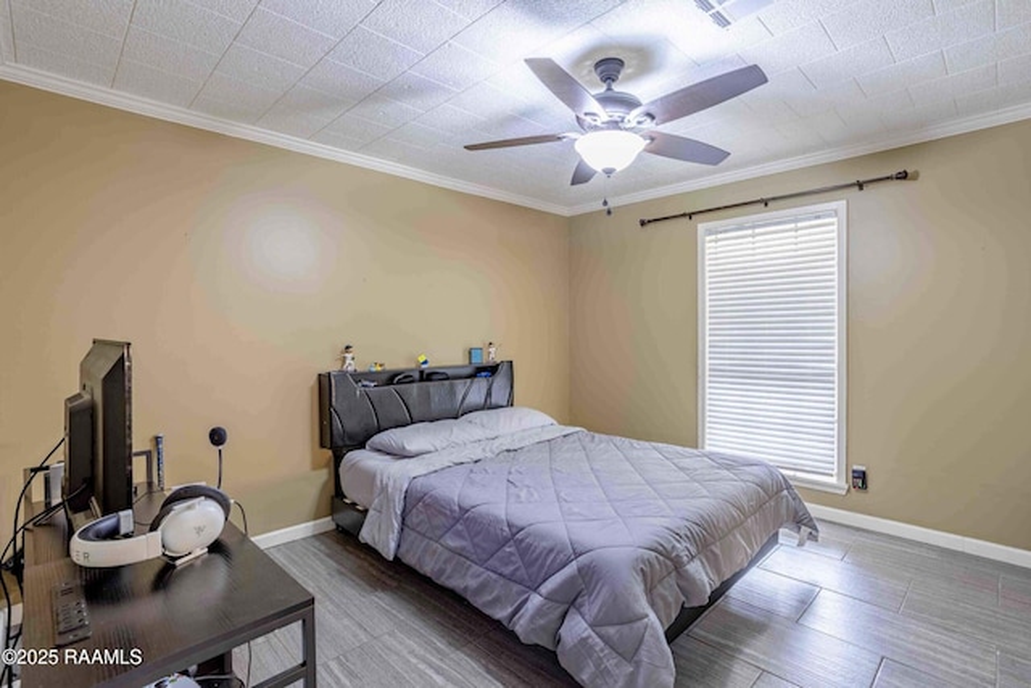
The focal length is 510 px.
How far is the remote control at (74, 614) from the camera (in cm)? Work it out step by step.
Opposite edges: (63, 584), (73, 644)
True size parallel to the image plane ≈ 12.9 cm
Size in the image = √((73 - 63)² + (644 - 584)²) = 61 px
Depth = focal length × true size / size in the image = 510 × 12.9 / 61 = 107.9 cm
